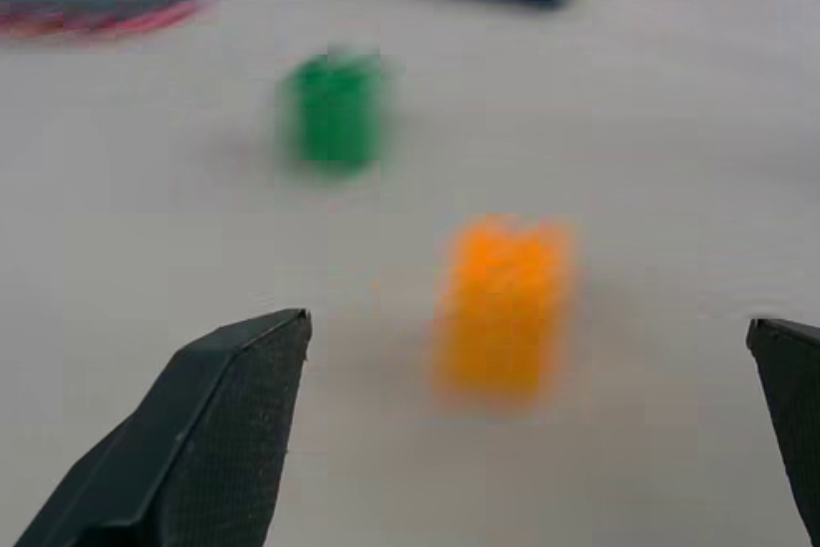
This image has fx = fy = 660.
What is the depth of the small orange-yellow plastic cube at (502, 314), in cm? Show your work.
Actual span ≈ 4.6 cm
Edges: (491, 395), (514, 230)
Apparent span = sqrt((514 - 491)^2 + (395 - 230)^2) = 167 px
Distance = focal length * actual span / apparent span = 660 * 4.6 / 167 = 18.2 cm
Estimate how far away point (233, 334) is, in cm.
8.1
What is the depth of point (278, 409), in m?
0.09
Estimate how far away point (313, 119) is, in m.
0.26
